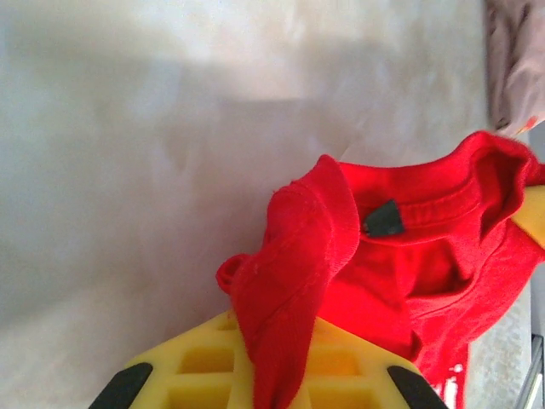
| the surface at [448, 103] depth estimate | 11.6 inches. |
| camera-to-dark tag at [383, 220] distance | 4.9 inches. |
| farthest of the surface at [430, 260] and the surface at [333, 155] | The surface at [333, 155]. |
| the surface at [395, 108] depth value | 9.1 inches. |
